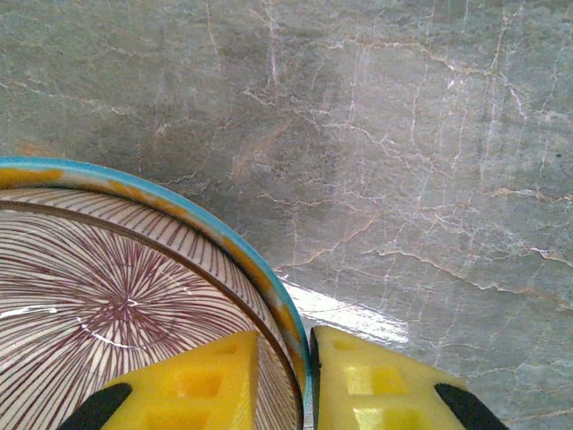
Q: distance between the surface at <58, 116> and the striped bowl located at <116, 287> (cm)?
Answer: Going straight from the surface at <58, 116> to the striped bowl located at <116, 287> covers 6.1 cm.
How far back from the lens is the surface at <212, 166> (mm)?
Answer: In camera coordinates, the surface at <212, 166> has a depth of 127 mm.
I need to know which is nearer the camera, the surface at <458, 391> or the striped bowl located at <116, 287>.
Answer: Of the surface at <458, 391> and the striped bowl located at <116, 287>, the shallower in depth is the surface at <458, 391>.
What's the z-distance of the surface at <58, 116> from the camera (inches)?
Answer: The surface at <58, 116> appears at a camera distance of 4.7 in.
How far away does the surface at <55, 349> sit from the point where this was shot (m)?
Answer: The surface at <55, 349> has a depth from the camera of 0.123 m.
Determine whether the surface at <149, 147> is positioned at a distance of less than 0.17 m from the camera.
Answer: Yes
